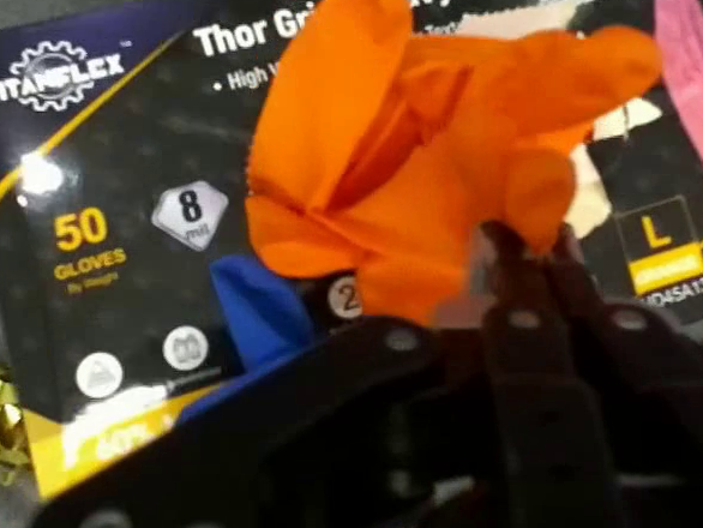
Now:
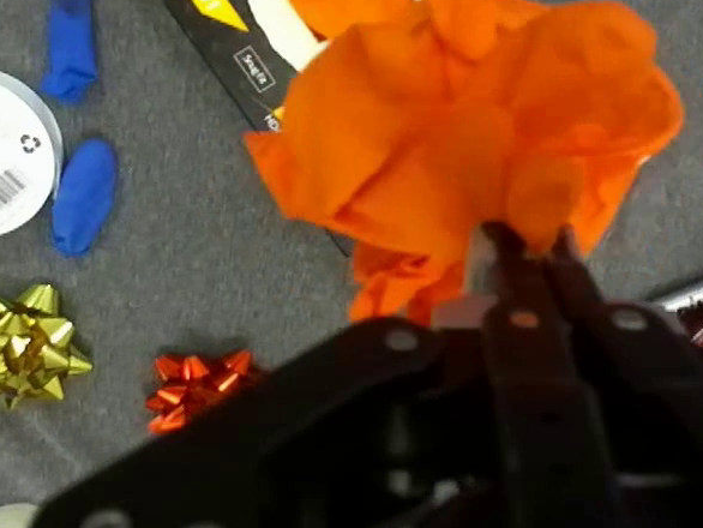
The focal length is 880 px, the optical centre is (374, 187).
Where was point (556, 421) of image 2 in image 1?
on the gripper
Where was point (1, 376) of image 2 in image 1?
out of view
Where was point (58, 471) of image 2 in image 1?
out of view
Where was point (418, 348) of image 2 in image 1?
on the gripper
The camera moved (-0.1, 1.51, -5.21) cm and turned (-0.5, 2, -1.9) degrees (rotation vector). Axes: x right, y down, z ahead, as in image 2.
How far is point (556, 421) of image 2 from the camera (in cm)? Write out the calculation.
In image 1: it moves with the camera, so can't triangulate
Depth by eye ≈ 9.6 cm
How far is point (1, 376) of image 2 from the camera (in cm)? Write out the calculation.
In image 1: out of view, so can't triangulate
Depth by eye ≈ 46.1 cm
